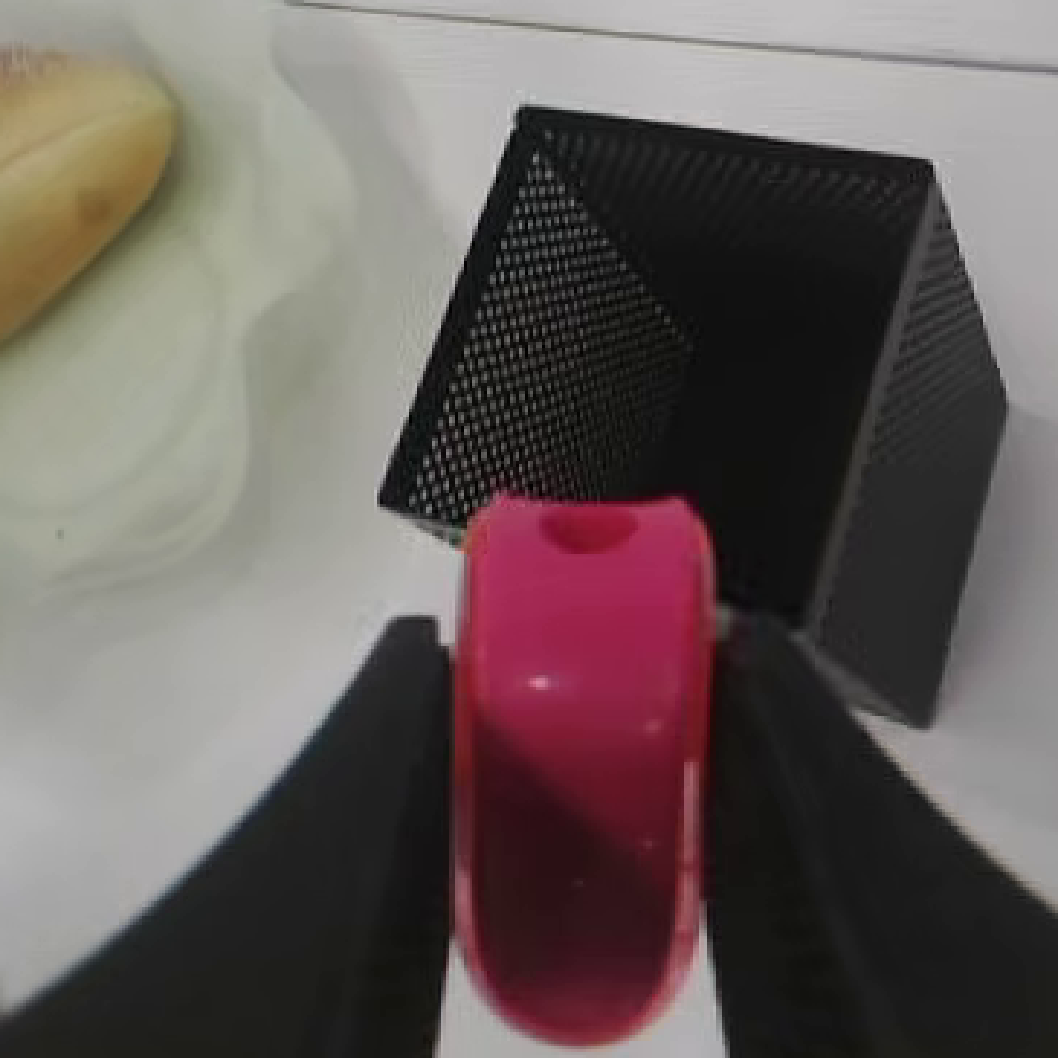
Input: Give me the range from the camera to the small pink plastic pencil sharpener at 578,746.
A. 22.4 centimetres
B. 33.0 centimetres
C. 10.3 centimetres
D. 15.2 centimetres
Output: C
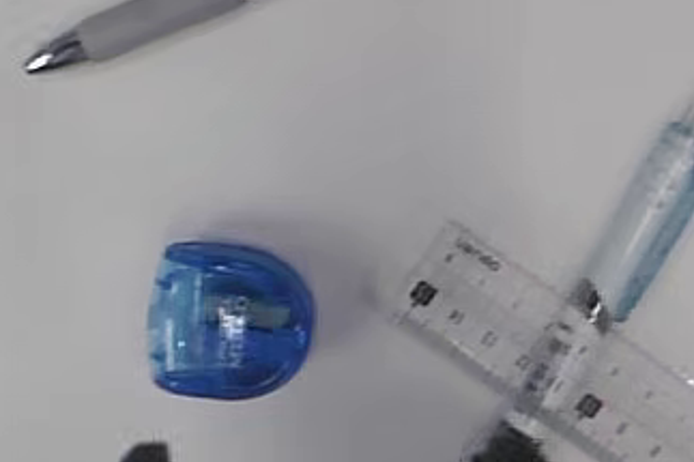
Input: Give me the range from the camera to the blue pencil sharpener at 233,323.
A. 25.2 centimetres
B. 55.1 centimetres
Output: A
